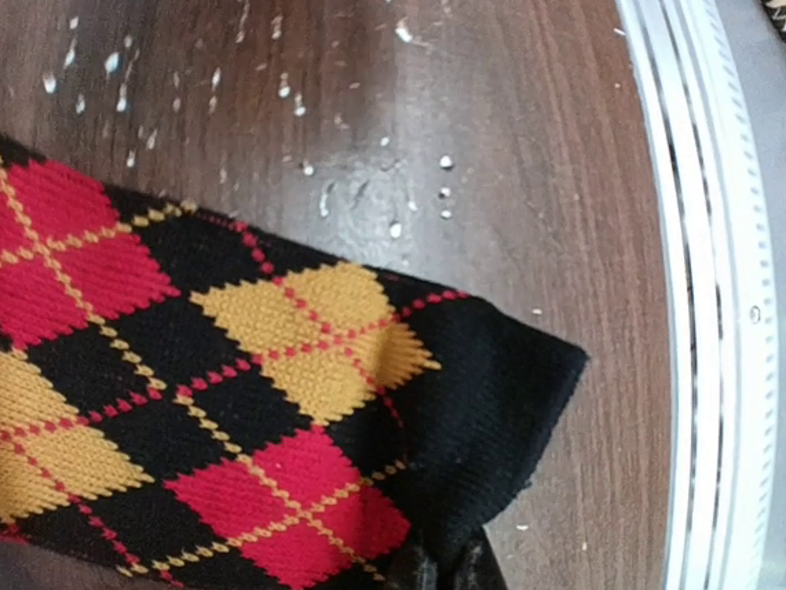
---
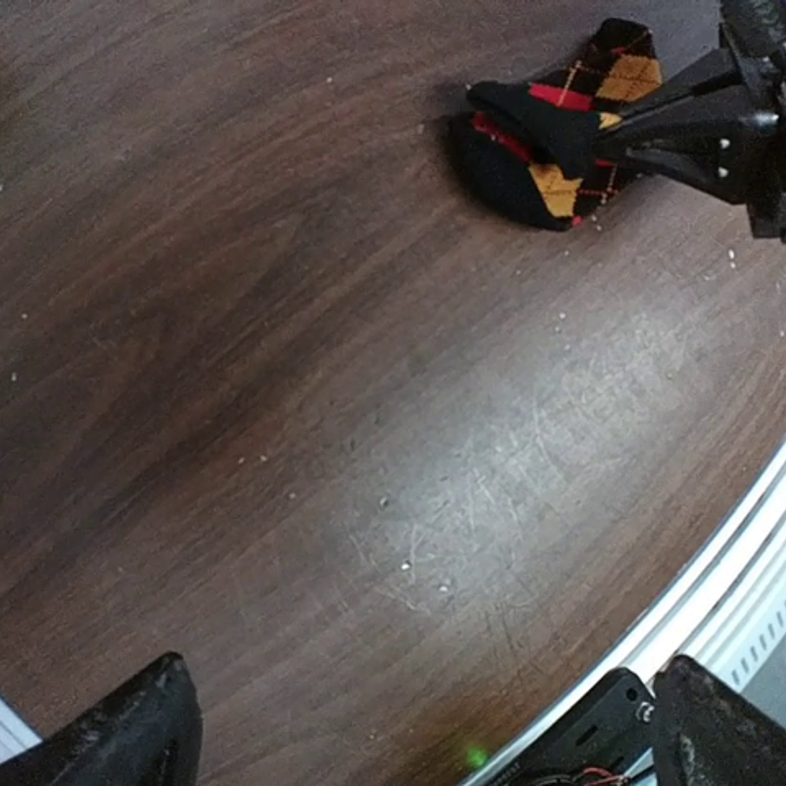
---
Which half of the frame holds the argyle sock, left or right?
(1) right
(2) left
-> 1
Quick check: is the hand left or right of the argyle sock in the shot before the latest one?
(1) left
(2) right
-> 2
